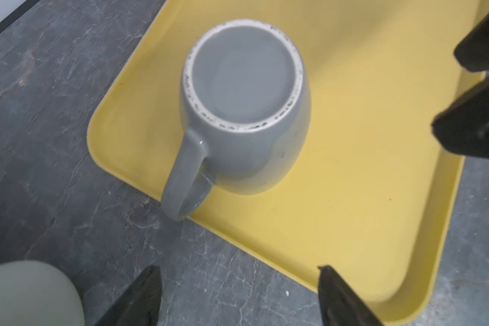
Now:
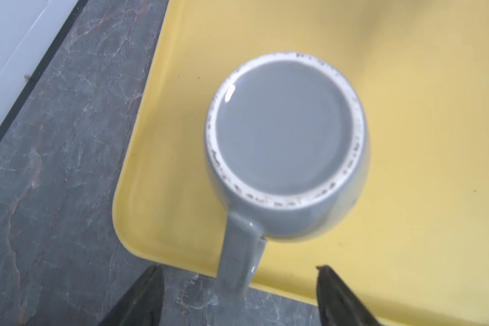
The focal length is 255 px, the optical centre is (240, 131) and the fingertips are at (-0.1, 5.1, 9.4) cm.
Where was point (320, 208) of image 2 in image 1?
[252, 139]
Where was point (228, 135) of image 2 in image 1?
[201, 68]
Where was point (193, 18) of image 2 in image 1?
out of view
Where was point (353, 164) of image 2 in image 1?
[284, 114]
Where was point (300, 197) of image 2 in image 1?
[239, 126]
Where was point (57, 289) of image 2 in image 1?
[20, 178]
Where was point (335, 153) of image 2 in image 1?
[273, 104]
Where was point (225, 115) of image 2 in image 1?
[204, 53]
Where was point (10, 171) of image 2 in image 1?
[1, 63]
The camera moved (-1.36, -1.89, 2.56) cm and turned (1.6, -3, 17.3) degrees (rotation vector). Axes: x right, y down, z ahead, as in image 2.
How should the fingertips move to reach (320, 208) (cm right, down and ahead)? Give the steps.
Same point in image 1: (252, 139)
Lens distortion: small
Corrected for the turn = (252, 139) rotated by (-1.6, 3, -17.3) degrees = (268, 140)
Parallax in y = 140 - 208 = -68 px
Pixels from centre = 140 - 131 = 9 px
Depth = (focal length * move down - pixels from centre * move ahead) / parallax = (255 * (-1.89) - 9 * 2.56) / (-68) = (-481.95 - 23.04) / (-68) = -504.99 / (-68) = 7.4 cm
Right of the camera = (x - centre x) * depth / focal length = (320 - 240) * 7.4 / 255 = 2.3 cm
Down from the camera = (y - centre y) * depth / focal length = (208 - 131) * 7.4 / 255 = 2.2 cm
Offset = (right, down, depth) - fingertips = (2.3, 2.2, 7.4) - (-0.1, 5.1, 9.4) = (2.4, -2.9, -2.0) cm
If I closed now, would that point be between the fingertips? no
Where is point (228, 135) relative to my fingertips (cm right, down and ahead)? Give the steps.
Same point in image 1: (201, 68)
Lens distortion: small, but non-square pixels can throw off triangulation
Depth by eye ~ 8.9 cm
Right of the camera = (x - centre x) * depth / focal length = (228 - 240) * 8.9 / 255 = -0.4 cm
Down from the camera = (y - centre y) * depth / focal length = (135 - 131) * 8.9 / 255 = 0.1 cm
Offset = (right, down, depth) - fingertips = (-0.4, 0.1, 8.9) - (-0.1, 5.1, 9.4) = (-0.3, -5.0, -0.5) cm
If I closed now, would that point be between the fingertips? no
